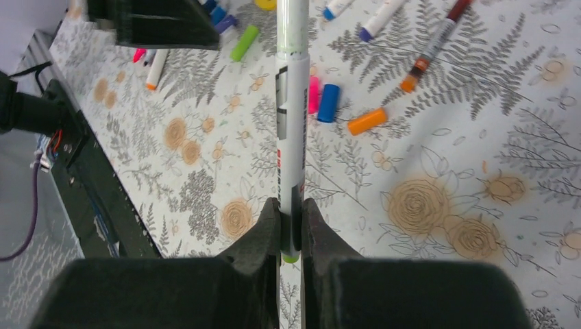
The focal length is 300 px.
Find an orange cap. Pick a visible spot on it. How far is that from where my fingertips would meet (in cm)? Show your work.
Where the fingertips would meet: pixel (291, 204), depth ≈ 14.9 cm
Orange cap: pixel (372, 119), depth ≈ 23.5 cm
Forward = object depth − fingertip depth = 23.5 − 14.9 = 8.6 cm
Right of the fingertips ≈ 6.4 cm
Down from the fingertips ≈ -5.7 cm
Total distance = √(forward² + right² + down²) = √(8.6² + 6.4² + (-5.7)²) = 12.1 cm
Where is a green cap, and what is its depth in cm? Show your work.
Pixel: (251, 32)
Edge pixels: (233, 60), (255, 26)
Size in pixels = √((255 − 233)² + (60 − 26)²) = 40 px
Real size ≈ 4.2 cm
Distance = focal length × real size / size in pixels = 300 × 4.2 / 40 = 31.5 cm
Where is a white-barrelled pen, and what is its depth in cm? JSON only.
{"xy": [158, 63], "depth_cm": 39.1}
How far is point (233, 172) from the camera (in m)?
0.311
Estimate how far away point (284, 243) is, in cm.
8.9
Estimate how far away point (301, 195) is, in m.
0.117
